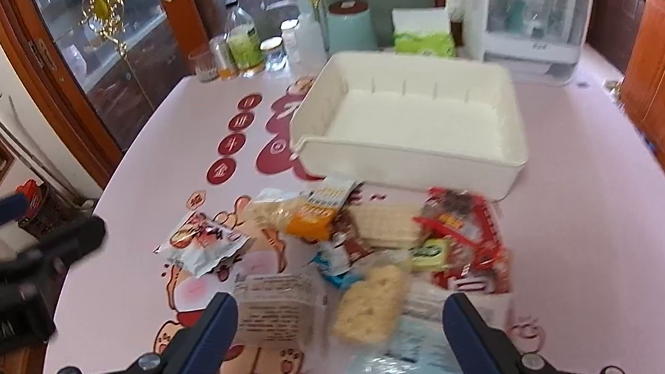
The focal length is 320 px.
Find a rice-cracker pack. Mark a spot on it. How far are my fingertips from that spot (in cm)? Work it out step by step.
Where the fingertips would meet: pixel (342, 298), depth ≈ 12.9 cm
Rice-cracker pack: pixel (370, 311), depth ≈ 28.7 cm
Forward = object depth − fingertip depth = 28.7 − 12.9 = 15.8 cm
Right of the fingertips ≈ 2.8 cm
Down from the fingertips ≈ 5.7 cm
Distance = √(forward² + right² + down²) = √(15.8² + 2.8² + 5.7²) = 17.0 cm
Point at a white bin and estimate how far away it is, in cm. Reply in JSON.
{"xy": [407, 171], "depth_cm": 38.8}
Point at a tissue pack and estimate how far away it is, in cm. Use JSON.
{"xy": [422, 36], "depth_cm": 56.6}
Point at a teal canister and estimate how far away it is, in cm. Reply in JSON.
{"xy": [352, 29], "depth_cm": 57.2}
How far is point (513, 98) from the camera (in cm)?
38.4
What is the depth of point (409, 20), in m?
0.573
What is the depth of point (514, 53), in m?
0.477
